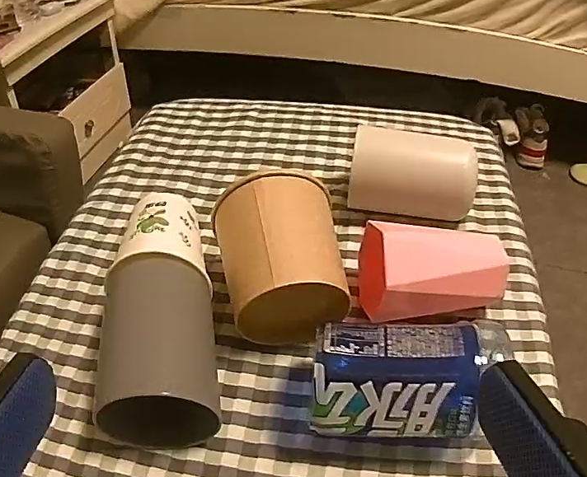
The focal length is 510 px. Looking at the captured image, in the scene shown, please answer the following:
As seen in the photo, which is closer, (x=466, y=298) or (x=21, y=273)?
(x=466, y=298)

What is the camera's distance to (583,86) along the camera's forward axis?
1.118 metres

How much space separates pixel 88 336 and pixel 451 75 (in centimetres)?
113.7

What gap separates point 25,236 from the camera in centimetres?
72.0

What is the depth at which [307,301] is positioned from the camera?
0.304 metres

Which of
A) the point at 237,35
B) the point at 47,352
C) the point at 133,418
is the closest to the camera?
the point at 133,418

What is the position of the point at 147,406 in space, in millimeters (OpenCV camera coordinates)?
(-88, 103, 290)

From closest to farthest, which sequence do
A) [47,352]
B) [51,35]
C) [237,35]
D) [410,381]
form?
[410,381] < [47,352] < [51,35] < [237,35]

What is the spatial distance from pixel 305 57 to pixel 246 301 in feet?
3.626

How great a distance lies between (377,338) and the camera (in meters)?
0.265

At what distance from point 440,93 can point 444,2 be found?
416 mm

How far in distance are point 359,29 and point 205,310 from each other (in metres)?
1.078

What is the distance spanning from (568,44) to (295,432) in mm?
1207

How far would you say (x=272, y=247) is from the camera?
0.302 metres

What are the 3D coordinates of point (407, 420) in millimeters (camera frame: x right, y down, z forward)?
(60, 96, 251)

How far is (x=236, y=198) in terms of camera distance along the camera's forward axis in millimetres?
333

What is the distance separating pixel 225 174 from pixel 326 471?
295mm

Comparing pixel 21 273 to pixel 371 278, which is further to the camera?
pixel 21 273

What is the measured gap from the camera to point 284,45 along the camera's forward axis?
1263 mm

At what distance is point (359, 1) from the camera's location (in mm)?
1158

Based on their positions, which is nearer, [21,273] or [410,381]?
[410,381]

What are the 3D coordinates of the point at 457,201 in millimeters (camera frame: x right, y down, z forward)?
(131, -29, 394)

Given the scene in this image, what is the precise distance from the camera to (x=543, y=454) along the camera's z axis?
81 mm
